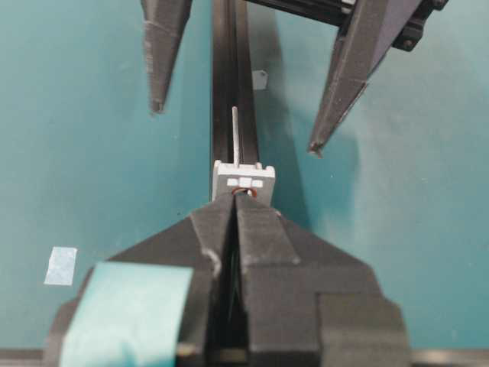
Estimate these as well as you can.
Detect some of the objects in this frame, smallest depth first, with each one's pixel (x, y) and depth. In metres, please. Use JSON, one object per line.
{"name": "white tape piece", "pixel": [62, 260], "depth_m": 0.207}
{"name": "black metal rail", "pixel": [231, 71], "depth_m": 0.243}
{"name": "white tape piece", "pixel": [260, 77], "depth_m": 0.303}

